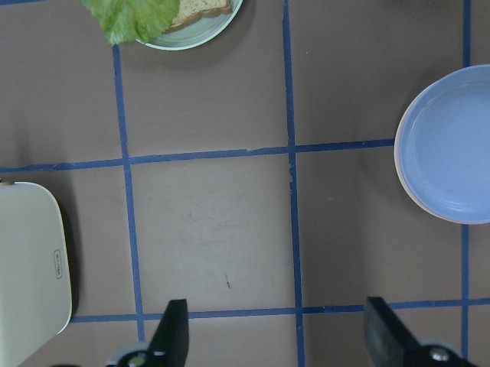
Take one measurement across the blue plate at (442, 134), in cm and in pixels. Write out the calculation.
Actual span ≈ 18.3 cm
Edge pixels: (442, 79), (442, 217)
Span in pixels = 217 - 79 = 138 px
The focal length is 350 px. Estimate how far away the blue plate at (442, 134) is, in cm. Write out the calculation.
Depth = focal length * actual span / span in pixels = 350 * 18.3 / 138 = 46.4 cm
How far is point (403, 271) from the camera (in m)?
0.52
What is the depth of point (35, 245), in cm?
45.2
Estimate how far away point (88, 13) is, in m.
0.50
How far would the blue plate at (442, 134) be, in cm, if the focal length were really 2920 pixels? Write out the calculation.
Depth = focal length * actual span / span in pixels = 2920 * 18.3 / 138 = 387.2 cm
